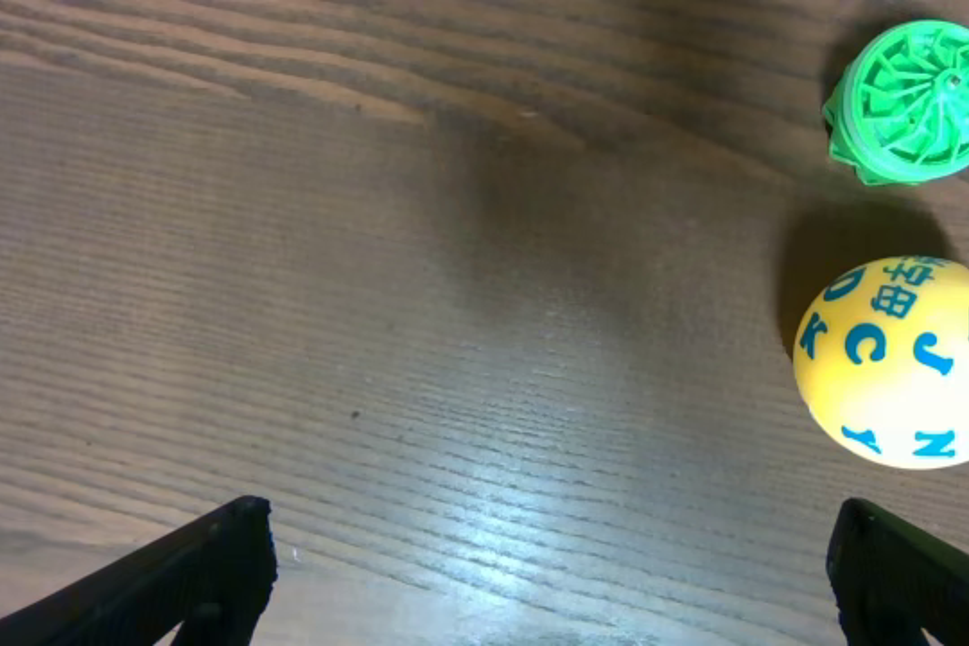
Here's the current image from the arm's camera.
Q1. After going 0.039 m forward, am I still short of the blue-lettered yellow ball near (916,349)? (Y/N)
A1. Y

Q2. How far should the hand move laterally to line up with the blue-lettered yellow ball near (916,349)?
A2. 0.102 m right

